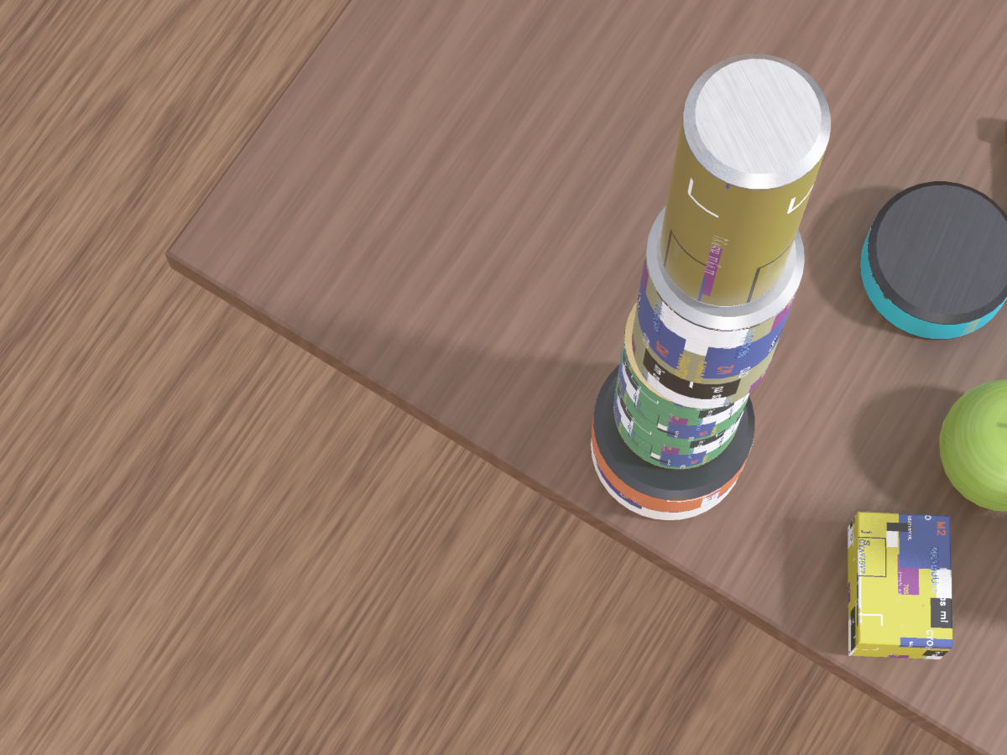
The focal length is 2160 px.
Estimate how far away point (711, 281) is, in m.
0.86
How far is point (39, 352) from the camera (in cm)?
193.7
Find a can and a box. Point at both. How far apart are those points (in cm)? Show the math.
Can: at (937, 260), depth ≈ 119.3 cm
Box: at (900, 585), depth ≈ 113.5 cm
Difference in the image plane ≈ 17.7 cm
Depth difference = 119.3 - 113.5 = 5.8 cm
Distance = sqrt(difference in the image plane^2 + depth difference^2) = sqrt(17.7^2 + 5.8^2) = 18.6 cm
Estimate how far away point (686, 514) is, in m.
1.17
